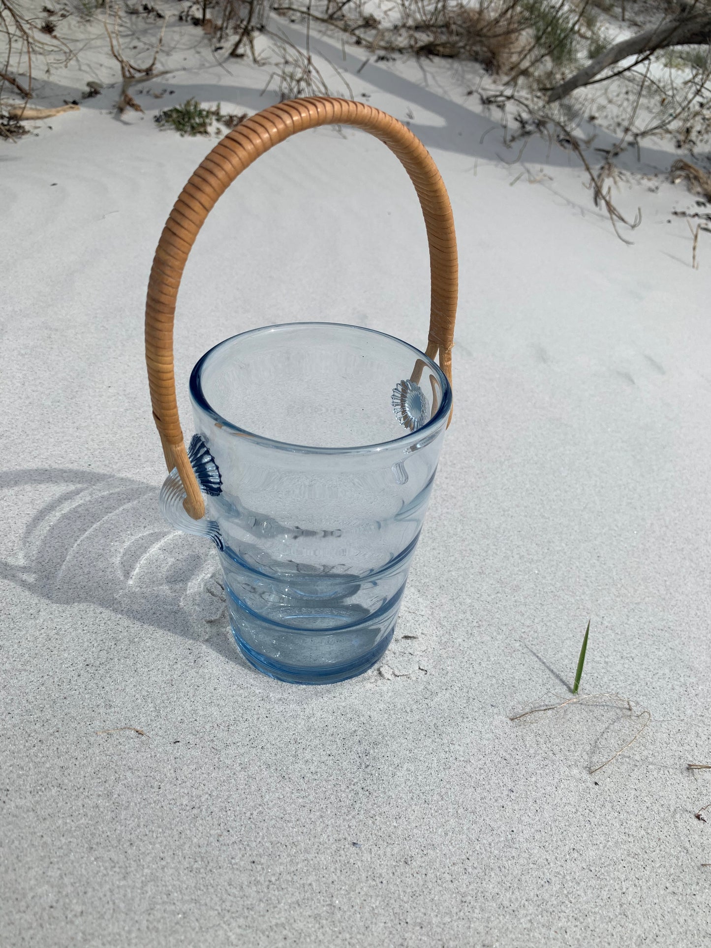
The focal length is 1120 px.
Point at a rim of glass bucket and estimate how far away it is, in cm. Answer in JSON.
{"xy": [309, 447], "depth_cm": 49.1}
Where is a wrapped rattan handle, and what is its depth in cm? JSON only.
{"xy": [206, 199], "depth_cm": 46.8}
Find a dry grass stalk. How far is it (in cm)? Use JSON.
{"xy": [594, 699], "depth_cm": 62.1}
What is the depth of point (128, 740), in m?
0.560
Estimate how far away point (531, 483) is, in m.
0.790
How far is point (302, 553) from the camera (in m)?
0.577
